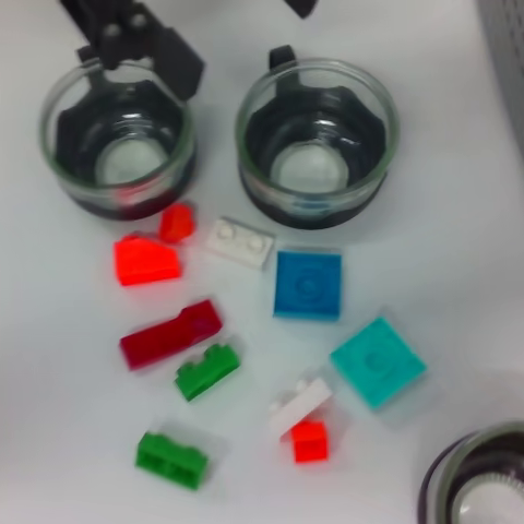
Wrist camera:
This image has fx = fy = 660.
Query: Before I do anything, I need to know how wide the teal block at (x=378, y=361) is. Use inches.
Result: 1.3 in.
